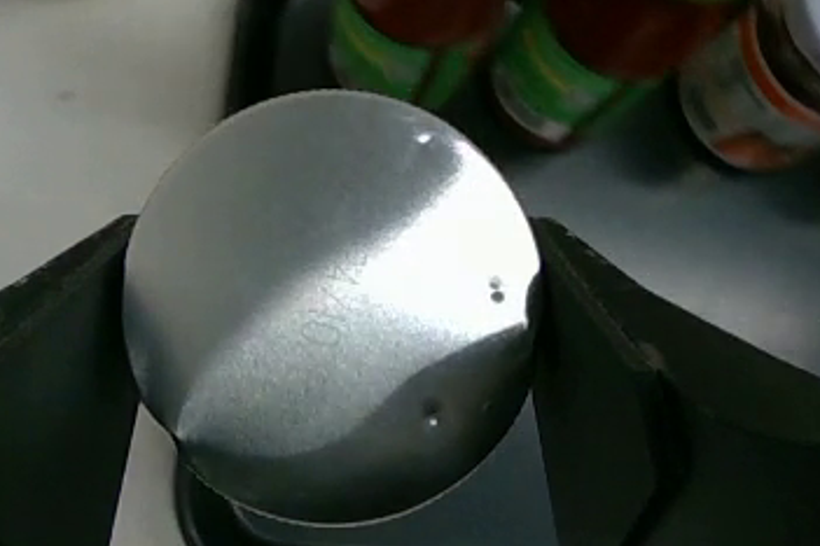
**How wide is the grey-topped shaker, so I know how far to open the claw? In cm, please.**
5.5 centimetres

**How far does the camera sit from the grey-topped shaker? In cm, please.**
11.9 centimetres

